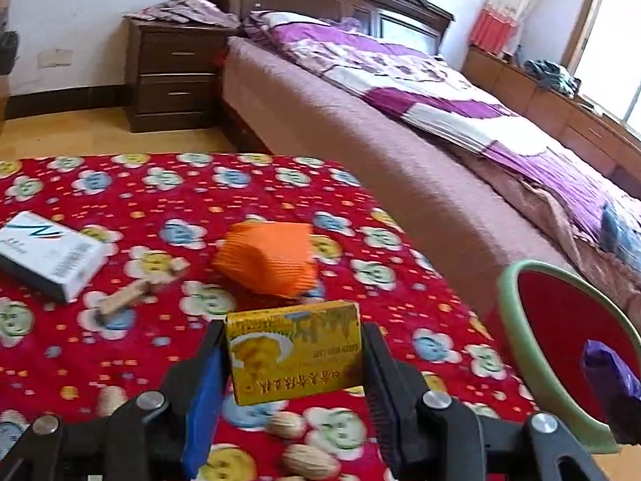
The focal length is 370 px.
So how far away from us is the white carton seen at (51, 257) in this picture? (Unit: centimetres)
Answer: 21.3 cm
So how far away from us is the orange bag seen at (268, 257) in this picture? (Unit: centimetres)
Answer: 25.0 cm
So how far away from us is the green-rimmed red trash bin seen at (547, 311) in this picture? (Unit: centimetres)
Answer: 40.8 cm
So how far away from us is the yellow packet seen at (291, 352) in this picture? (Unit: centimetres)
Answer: 10.3 cm
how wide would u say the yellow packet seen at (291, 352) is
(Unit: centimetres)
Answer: 3.9 cm
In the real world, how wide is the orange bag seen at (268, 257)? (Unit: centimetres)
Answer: 7.2 cm
